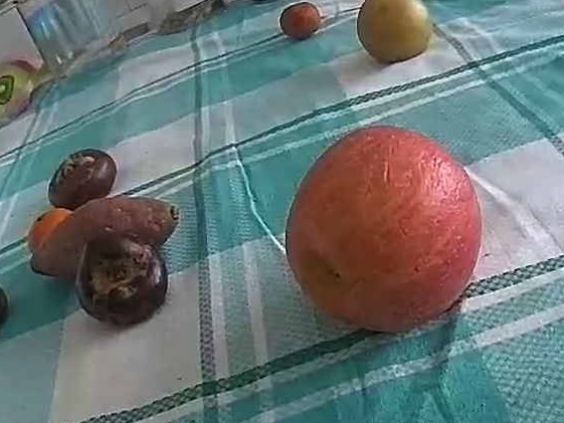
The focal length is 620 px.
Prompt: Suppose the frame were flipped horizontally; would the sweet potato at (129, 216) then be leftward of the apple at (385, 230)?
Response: no

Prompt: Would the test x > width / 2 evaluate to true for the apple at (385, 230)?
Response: yes

